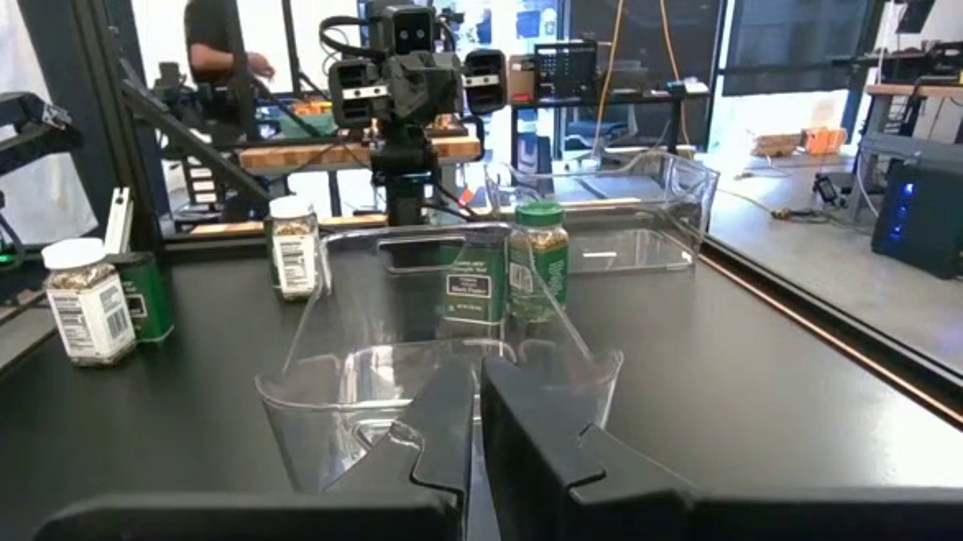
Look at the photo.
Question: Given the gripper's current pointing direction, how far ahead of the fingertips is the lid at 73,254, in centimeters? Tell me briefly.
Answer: About 26.5 cm.

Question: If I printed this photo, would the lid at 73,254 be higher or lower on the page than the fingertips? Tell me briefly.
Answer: The lid at 73,254 is higher in the photo.

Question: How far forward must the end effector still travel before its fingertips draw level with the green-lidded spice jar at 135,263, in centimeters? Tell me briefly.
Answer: Approx. 29.2 cm.

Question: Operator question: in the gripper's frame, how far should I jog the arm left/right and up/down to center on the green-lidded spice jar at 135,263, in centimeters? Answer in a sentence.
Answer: Move the gripper 24.1 cm to the left and 6.7 cm down.

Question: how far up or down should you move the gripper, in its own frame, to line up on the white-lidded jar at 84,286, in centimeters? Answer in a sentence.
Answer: For the arm to point straight at the white-lidded jar at 84,286, its up/down shift in the tool frame is 7.2 cm down.

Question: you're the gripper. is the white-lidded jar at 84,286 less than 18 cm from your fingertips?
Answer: no

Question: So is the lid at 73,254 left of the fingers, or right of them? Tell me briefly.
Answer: Left, no doubt.

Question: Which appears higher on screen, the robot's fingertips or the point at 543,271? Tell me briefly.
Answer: The point at 543,271 is higher in the image.

